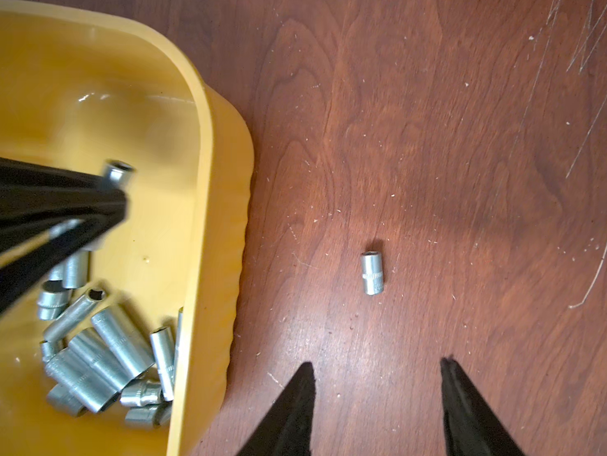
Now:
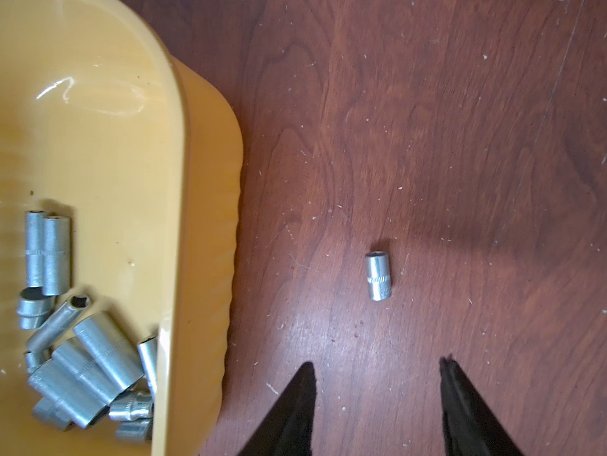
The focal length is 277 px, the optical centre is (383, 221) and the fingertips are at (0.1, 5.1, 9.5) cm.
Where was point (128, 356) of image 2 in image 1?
[140, 346]
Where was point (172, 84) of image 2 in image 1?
[204, 102]
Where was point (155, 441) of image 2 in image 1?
[172, 427]
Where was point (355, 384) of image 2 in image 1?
[349, 373]
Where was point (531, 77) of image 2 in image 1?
[505, 102]
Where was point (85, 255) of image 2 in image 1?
[102, 251]
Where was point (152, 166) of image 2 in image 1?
[171, 171]
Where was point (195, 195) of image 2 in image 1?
[217, 197]
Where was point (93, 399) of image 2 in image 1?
[105, 386]
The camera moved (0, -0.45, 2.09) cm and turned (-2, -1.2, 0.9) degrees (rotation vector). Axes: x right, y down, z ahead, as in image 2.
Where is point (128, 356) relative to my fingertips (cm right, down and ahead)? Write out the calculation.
Match in image 1: (140, 346)
Lens distortion: small
Without the rotation = (140, 346) rotated by (2, 1.2, -0.9) degrees = (155, 336)
Disparity in x = 155 - 128 = 27 px
Pixels from centre = 155 - 383 = -228 px
Depth = (focal length * move right - pixels from centre * move ahead) / disparity = (277 * 0 - (-228) * 2.09) / 27 = (0 - (-476.52)) / 27 = 476.52 / 27 = 17.6 cm
Right of the camera ≈ -16.2 cm
Down from the camera ≈ 8.1 cm
From the fingertips = (right, down, depth) - fingertips = (-16.2, 8.1, 17.6) - (0.1, 5.1, 9.5) = (-16.3, 3.0, 8.1) cm
Between the fingers? no
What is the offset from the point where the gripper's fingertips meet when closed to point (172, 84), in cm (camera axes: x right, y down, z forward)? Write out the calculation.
Match in image 1: (204, 102)
Lens distortion: small
Without the rotation = (204, 102) rotated by (2, 1.2, -0.9) degrees = (208, 95)
Disparity in x = 208 - 172 = 36 px
Pixels from centre = 208 - 383 = -175 px
Depth = (focal length * move right - pixels from centre * move ahead) / disparity = (277 * 0 - (-175) * 2.09) / 36 = (0 - (-365.75)) / 36 = 365.75 / 36 = 10.2 cm
Right of the camera ≈ -7.8 cm
Down from the camera ≈ -4.7 cm
From the fingertips = (right, down, depth) - fingertips = (-7.8, -4.7, 10.2) - (0.1, 5.1, 9.5) = (-7.9, -9.8, 0.7) cm
Between the fingers? no
